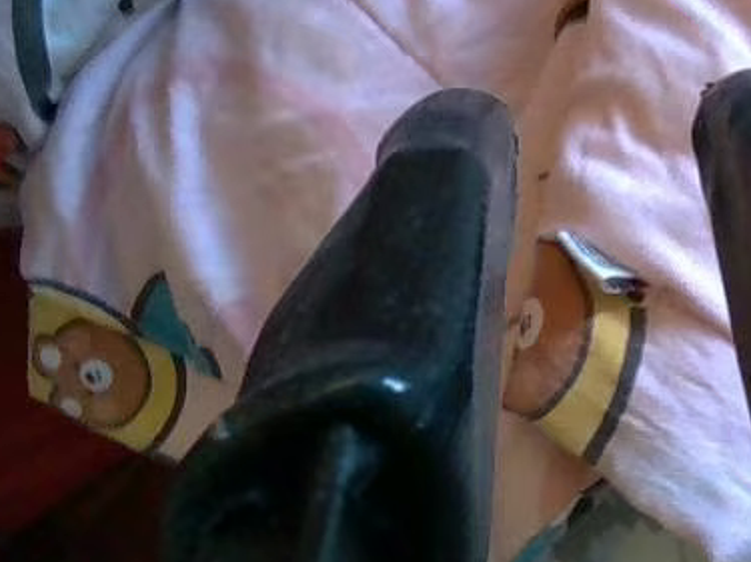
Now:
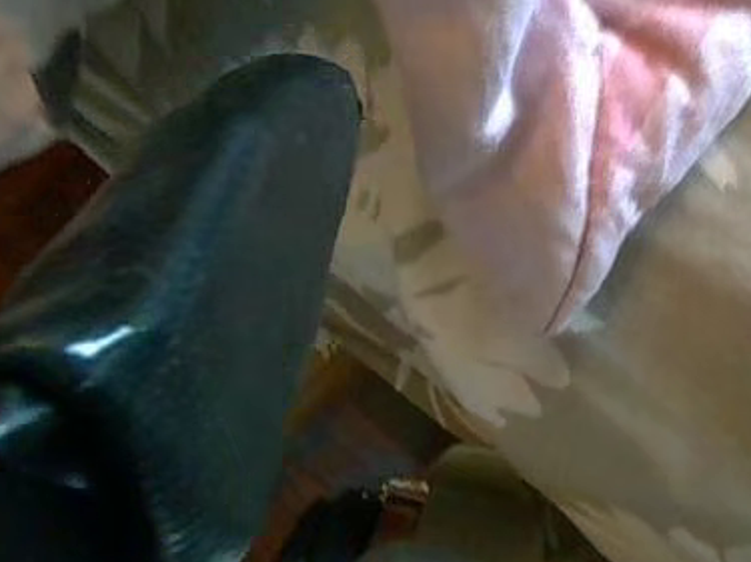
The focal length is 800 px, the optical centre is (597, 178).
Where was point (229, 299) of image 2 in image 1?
on the gripper
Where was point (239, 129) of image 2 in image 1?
on the gripper
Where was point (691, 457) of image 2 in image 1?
out of view
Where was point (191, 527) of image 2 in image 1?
on the gripper
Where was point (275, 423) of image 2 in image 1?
on the gripper
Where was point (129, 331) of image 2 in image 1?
on the gripper
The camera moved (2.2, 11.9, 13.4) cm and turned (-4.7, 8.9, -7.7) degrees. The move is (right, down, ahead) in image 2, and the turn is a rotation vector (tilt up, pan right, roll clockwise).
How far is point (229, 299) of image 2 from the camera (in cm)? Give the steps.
Same point in image 1: it moves with the camera, so can't triangulate
Depth by eye: about 6.2 cm
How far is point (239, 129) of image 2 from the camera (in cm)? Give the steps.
Same point in image 1: it moves with the camera, so can't triangulate
Depth by eye: about 7.1 cm
